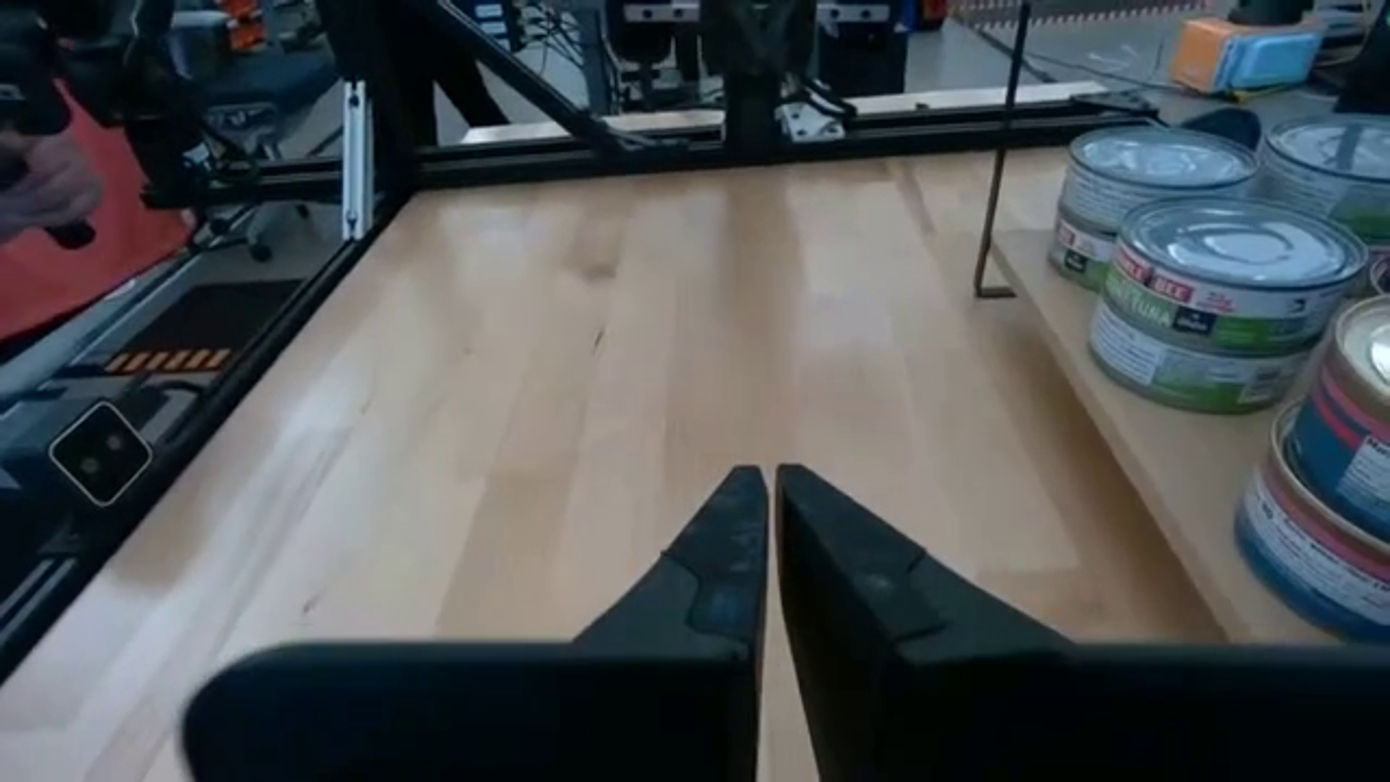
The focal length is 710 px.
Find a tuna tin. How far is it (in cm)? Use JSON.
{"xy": [1338, 448], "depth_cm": 21.7}
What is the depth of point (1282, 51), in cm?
311.7
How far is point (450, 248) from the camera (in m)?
0.624
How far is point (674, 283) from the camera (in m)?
0.538
